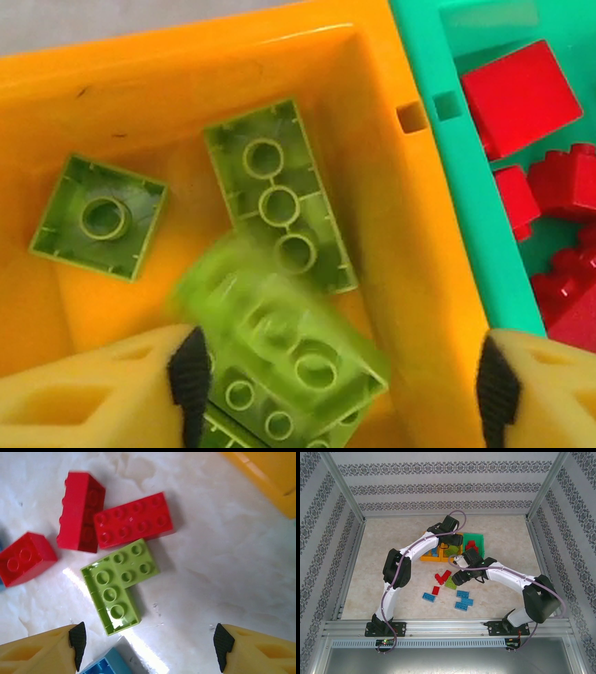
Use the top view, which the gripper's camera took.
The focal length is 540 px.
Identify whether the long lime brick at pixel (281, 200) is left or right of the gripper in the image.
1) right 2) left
2) left
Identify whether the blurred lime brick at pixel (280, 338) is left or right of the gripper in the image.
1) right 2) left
2) left
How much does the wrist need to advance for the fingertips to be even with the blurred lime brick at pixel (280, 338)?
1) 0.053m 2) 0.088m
1) 0.053m
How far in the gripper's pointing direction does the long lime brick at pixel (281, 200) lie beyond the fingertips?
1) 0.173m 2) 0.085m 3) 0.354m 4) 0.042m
2) 0.085m
